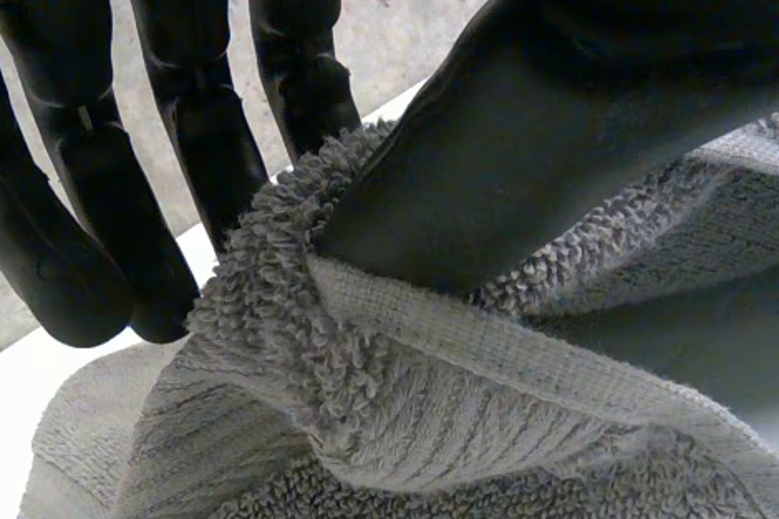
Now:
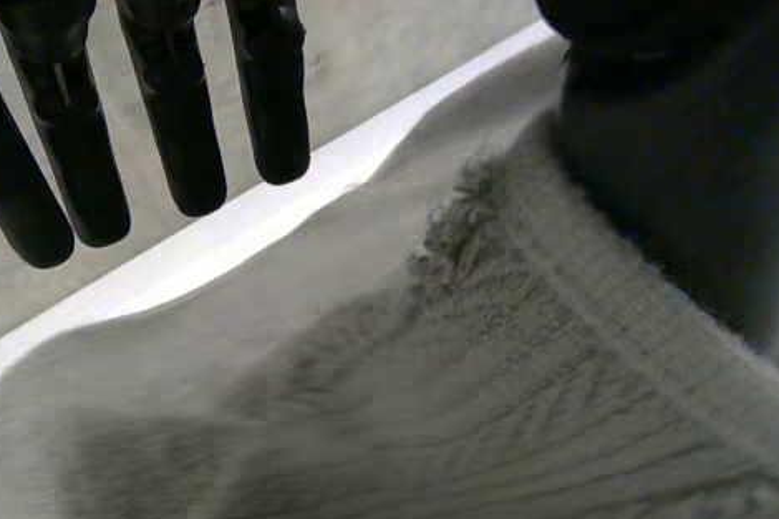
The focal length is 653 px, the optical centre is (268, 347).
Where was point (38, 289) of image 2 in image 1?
[21, 314]
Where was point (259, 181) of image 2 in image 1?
hidden
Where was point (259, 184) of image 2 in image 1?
hidden
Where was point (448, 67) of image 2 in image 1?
[385, 99]
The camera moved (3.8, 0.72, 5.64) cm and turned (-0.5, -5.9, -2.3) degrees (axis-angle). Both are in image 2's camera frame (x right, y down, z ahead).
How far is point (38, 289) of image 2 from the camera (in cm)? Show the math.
Match in image 1: (21, 314)
Lens distortion: small
Corrected for the turn = (21, 314) rotated by (0.5, 5.9, 2.3) degrees = (97, 301)
Disparity in x = 97 - 38 = 59 px
Pixels from centre = 97 - 268 = -171 px
Depth = (focal length * move right - pixels from centre * move ahead) / disparity = (653 * 3.8 - (-171) * 5.64) / 59 = (2481.4 - (-964.44)) / 59 = 3445.84 / 59 = 58.4 cm
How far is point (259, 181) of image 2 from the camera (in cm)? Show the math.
Match in image 1: hidden, so can't triangulate
Depth by eye ~ 64.9 cm
